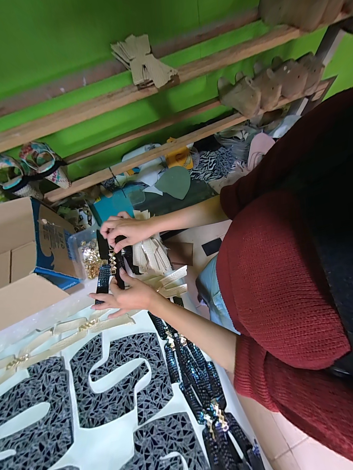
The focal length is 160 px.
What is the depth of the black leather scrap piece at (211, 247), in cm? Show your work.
Edge pixels: (203, 249), (222, 241)
Actual size ≈ 17.3 cm
Size in the image = sqrt((222 - 203)^2 + (249 - 241)^2) = 21 px
Distance = focal length * actual size / size in the image = 160 * 17.3 / 21 = 131.8 cm
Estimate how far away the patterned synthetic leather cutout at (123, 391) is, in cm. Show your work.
Edge pixels: (73, 381), (170, 382)
Actual size ≈ 25.7 cm
Size in the image = sqrt((170 - 73)^2 + (382 - 381)^2) = 97 px
Distance = focal length * actual size / size in the image = 160 * 25.7 / 97 = 42.4 cm
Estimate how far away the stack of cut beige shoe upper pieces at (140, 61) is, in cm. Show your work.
Edge pixels: (125, 38), (164, 85)
Actual size ≈ 16.4 cm
Size in the image = sqrt((164 - 125)^2 + (85 - 38)^2) = 61 px
Distance = focal length * actual size / size in the image = 160 * 16.4 / 61 = 43.0 cm
